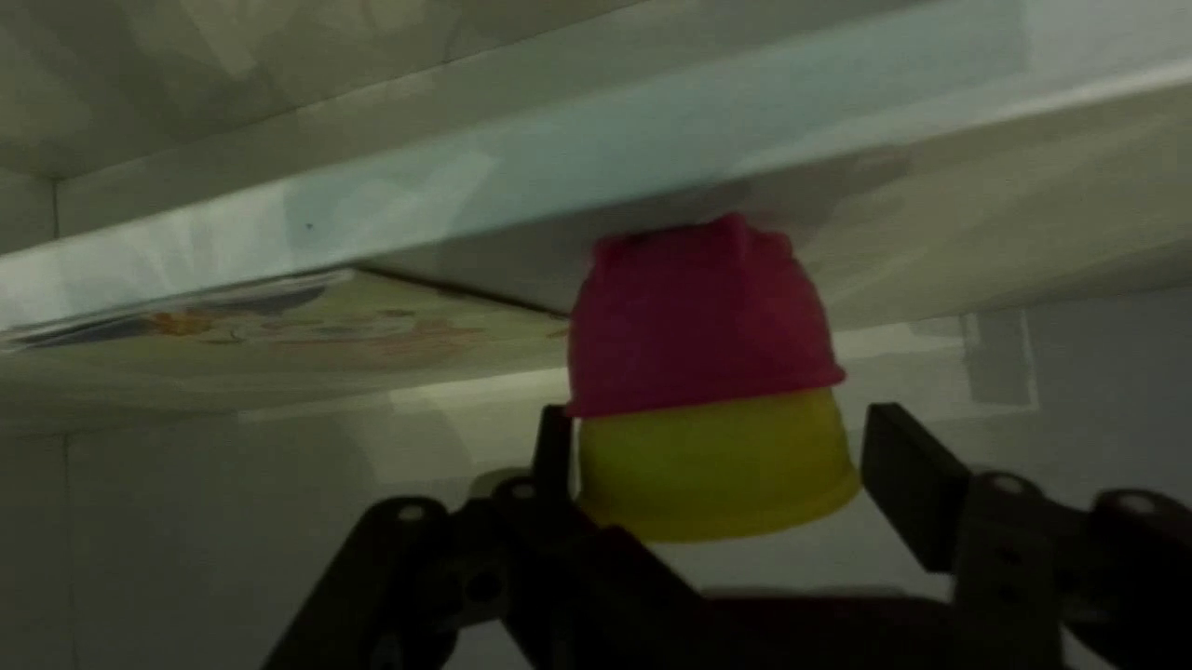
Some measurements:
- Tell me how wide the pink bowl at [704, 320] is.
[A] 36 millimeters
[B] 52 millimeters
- [A]
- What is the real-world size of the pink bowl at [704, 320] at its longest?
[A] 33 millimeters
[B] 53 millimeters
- [B]
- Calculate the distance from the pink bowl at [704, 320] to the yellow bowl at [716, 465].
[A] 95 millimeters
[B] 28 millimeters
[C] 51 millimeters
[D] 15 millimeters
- [B]
